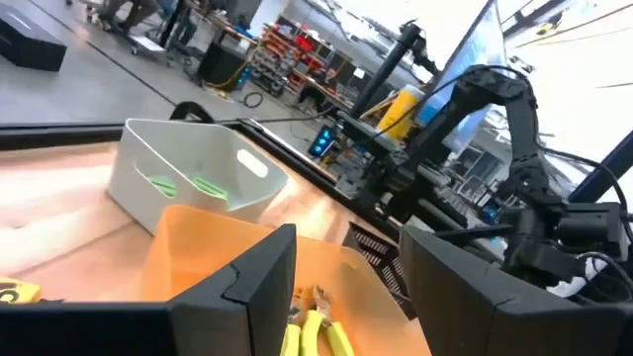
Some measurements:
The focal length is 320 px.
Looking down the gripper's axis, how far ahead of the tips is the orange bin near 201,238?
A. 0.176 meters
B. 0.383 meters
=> A
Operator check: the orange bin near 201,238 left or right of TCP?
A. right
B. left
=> B
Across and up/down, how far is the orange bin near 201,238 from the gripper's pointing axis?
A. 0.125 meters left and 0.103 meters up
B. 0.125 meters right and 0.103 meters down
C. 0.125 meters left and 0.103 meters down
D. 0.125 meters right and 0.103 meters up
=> C
